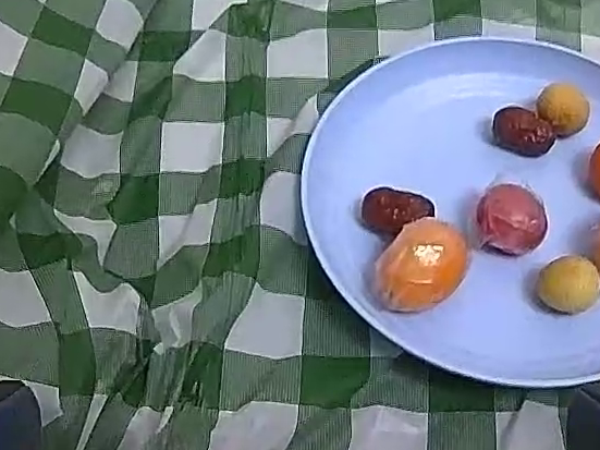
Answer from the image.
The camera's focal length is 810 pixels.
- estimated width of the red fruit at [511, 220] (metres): 0.03
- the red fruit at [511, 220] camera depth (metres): 0.35
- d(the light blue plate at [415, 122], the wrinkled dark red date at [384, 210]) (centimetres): 7
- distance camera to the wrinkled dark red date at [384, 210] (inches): 14
